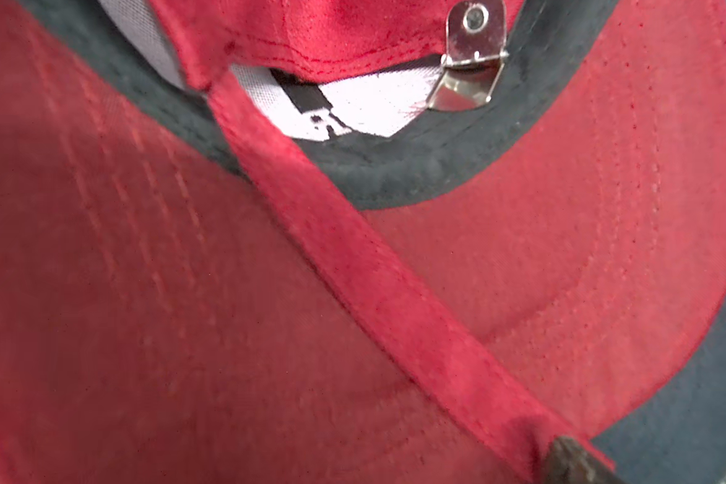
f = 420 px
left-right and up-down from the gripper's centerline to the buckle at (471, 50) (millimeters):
right by 32 / up by 78
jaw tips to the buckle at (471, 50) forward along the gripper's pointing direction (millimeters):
52
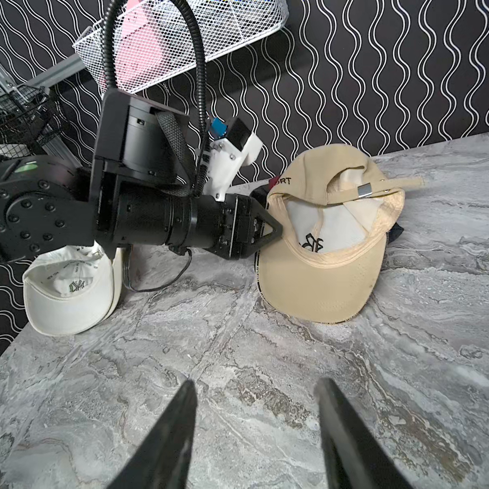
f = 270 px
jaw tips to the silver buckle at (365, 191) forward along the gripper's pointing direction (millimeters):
353
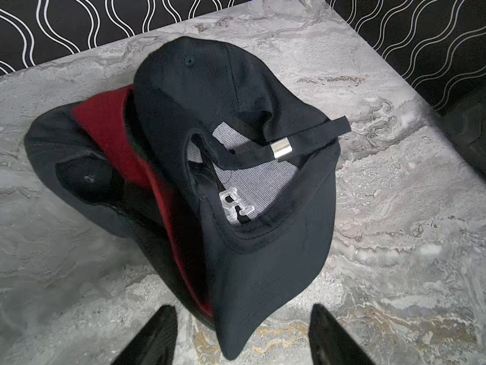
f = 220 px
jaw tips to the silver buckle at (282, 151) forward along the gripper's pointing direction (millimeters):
154
